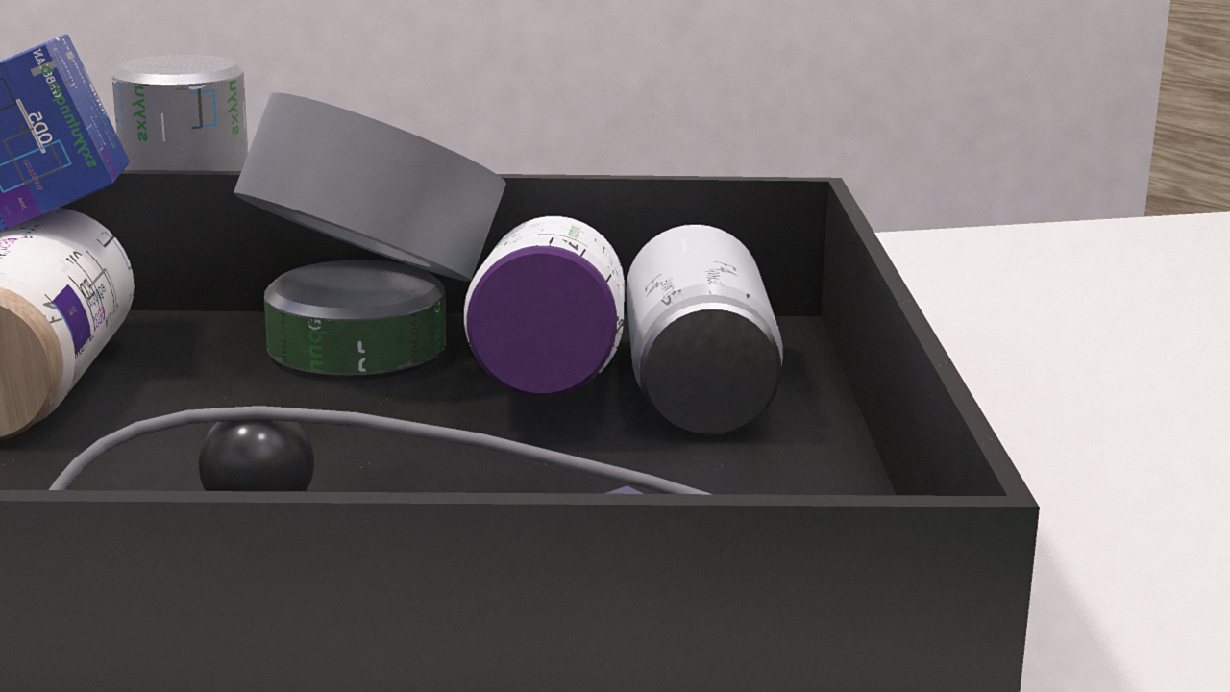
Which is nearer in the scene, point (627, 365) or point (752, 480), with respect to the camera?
point (752, 480)

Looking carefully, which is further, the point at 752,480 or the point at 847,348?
the point at 847,348

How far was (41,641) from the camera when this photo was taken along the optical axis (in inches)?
20.23

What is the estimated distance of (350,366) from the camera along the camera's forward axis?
0.79 meters

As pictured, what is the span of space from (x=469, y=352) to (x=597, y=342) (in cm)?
14.2

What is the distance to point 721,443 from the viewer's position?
2.414 ft

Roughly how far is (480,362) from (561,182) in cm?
18.4

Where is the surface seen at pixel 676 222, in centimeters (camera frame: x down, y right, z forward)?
(-6.3, 3.1, 88.2)

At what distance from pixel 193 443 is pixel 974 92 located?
2.901 ft

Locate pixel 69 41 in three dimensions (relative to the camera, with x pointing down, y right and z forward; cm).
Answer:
(-14.2, -25.5, 81.1)

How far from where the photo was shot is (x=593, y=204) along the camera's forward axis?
0.88 m

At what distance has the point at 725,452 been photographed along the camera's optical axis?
727 millimetres

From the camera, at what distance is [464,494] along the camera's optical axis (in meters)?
0.51

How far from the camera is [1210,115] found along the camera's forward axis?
2801 mm

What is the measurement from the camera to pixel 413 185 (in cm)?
75.1

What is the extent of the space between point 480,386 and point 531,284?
0.10 m

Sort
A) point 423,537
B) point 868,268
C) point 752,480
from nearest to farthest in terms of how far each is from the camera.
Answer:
point 423,537, point 752,480, point 868,268
